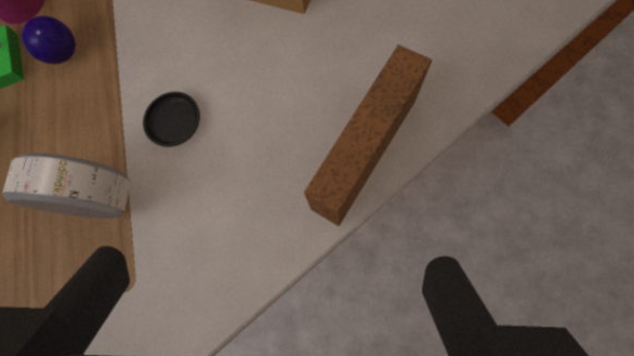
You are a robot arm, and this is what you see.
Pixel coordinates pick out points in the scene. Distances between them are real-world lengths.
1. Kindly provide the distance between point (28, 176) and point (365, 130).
About 24 cm
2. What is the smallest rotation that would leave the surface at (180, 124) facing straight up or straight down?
About 0 deg
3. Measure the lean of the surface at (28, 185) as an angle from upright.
About 88 deg
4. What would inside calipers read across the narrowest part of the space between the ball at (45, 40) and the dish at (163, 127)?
About 10 cm
